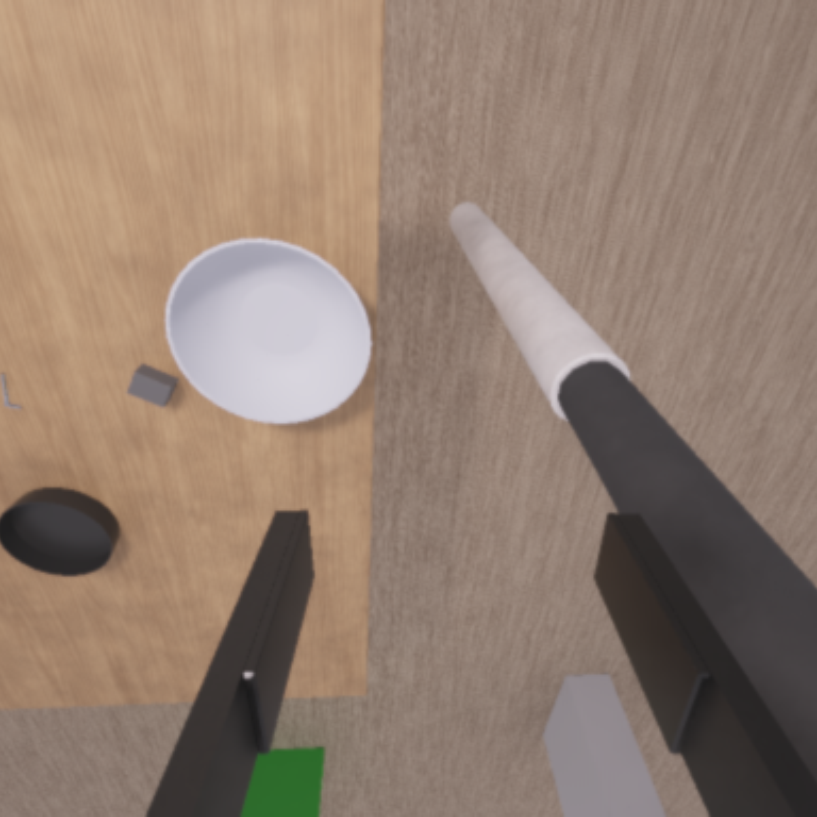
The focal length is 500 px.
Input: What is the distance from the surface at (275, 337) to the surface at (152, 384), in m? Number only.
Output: 0.132
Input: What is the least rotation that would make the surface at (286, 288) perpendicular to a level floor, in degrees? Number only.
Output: 86
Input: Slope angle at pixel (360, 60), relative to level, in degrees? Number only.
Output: 0
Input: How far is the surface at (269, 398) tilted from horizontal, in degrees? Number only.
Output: 55
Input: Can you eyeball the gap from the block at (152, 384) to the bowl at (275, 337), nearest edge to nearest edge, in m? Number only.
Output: 0.049
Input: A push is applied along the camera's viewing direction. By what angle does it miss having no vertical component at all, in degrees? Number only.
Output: 58
